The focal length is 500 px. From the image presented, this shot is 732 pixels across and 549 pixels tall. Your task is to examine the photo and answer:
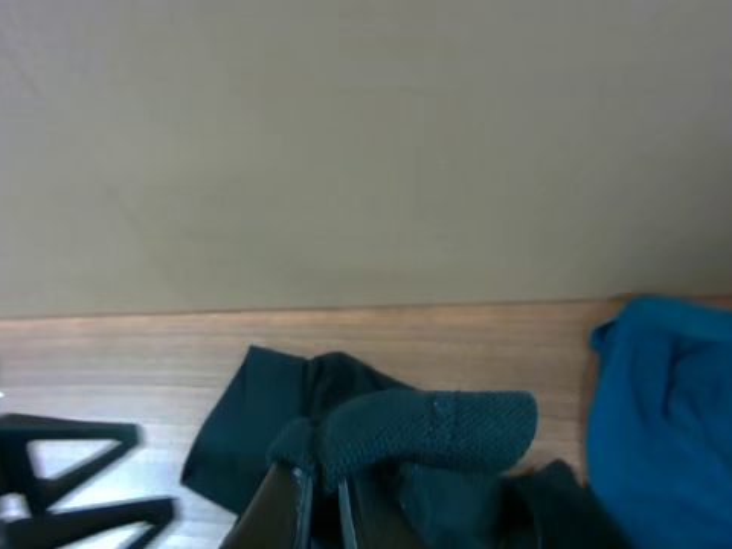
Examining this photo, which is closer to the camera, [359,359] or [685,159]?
[685,159]

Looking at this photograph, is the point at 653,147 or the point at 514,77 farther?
the point at 653,147

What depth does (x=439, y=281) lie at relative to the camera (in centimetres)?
51.2

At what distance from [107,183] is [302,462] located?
0.41m

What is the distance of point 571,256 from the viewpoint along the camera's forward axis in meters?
0.47

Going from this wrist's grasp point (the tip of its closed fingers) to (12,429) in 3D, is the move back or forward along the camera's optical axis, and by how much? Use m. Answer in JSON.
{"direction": "forward", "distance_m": 0.165}

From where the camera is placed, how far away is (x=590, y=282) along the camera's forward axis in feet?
1.65

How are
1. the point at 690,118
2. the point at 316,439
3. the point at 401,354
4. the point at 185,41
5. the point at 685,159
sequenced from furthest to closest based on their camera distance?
the point at 401,354 → the point at 685,159 → the point at 690,118 → the point at 185,41 → the point at 316,439

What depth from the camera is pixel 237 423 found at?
1.609 ft

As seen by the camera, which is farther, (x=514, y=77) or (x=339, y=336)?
(x=339, y=336)

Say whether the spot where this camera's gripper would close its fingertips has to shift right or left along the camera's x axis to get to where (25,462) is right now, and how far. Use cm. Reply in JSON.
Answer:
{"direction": "left", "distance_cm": 18.5}

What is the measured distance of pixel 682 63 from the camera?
30.6 centimetres

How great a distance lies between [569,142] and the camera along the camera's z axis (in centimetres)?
35.9

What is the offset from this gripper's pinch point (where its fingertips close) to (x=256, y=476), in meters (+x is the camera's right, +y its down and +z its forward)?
(-0.097, 0.156, 0.365)

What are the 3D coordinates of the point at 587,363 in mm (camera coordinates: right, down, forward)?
(212, 86, 487)

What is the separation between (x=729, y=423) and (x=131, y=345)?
0.60m

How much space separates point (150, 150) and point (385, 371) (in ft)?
1.00

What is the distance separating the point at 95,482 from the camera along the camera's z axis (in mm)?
481

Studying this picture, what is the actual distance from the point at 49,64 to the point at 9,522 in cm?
28.0

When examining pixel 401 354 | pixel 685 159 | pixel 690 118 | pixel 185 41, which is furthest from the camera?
pixel 401 354

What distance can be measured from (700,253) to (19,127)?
22.86 inches

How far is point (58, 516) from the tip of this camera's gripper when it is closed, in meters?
0.19

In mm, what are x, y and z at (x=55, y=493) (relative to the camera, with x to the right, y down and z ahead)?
(-184, 130, 279)

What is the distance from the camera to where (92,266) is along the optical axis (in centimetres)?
51.6

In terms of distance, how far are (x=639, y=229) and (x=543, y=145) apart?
5.40 inches

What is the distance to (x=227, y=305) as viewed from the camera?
575mm

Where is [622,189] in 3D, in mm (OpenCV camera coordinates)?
(199, -66, 396)
